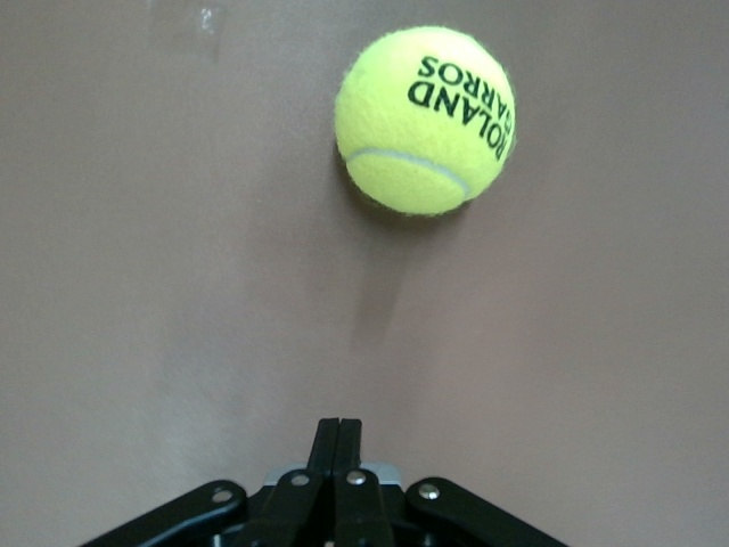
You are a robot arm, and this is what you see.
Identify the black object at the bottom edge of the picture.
The robot's gripper

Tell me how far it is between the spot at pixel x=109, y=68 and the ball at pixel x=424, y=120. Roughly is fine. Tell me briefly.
Just about 14 centimeters.

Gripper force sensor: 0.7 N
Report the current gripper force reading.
0.7 N

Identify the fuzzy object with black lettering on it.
A tennis ball

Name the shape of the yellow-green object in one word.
Sphere

